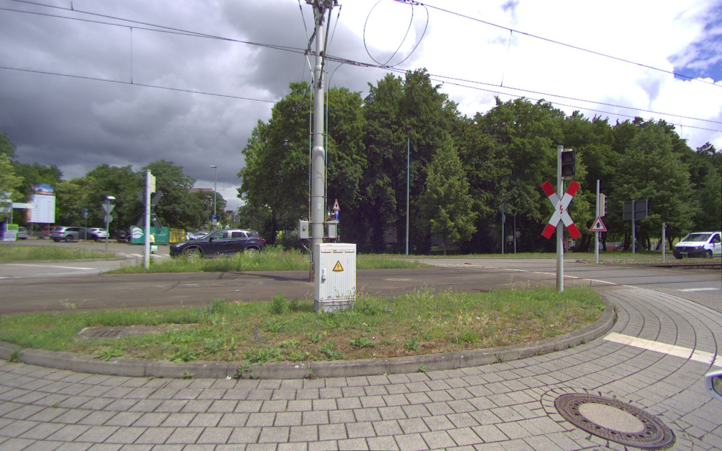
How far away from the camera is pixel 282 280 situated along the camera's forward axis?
9962 mm

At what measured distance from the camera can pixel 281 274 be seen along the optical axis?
11.5 meters

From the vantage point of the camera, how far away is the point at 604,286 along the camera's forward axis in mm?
9584

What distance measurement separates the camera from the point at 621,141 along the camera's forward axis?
1516 inches

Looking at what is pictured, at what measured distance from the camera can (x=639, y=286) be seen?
9.50 metres

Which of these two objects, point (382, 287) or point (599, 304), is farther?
point (382, 287)

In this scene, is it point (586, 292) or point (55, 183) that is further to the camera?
point (55, 183)

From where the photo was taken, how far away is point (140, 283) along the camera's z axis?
9099mm

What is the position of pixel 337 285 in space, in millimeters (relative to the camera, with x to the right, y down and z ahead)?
(-406, 848, 5683)

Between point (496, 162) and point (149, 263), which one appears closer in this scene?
point (149, 263)

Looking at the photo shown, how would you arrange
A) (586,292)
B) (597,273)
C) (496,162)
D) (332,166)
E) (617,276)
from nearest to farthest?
(586,292) < (617,276) < (597,273) < (332,166) < (496,162)

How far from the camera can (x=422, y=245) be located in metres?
35.9

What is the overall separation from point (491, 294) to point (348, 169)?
72.2 ft

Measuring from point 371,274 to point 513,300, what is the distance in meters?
5.77

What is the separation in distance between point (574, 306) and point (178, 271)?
10.9 metres

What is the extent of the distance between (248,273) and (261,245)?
13.6ft

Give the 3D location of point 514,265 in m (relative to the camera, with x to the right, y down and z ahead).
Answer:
(6.34, 1.52, 15.52)

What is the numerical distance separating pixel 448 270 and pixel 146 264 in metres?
10.2

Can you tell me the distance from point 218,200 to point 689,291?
7363cm

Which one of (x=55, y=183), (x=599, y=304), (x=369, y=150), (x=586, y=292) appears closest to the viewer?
(x=599, y=304)

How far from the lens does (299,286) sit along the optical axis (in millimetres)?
9309

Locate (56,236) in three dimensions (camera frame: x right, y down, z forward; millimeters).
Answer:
(-32848, 849, 39551)

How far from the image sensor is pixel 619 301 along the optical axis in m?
7.47
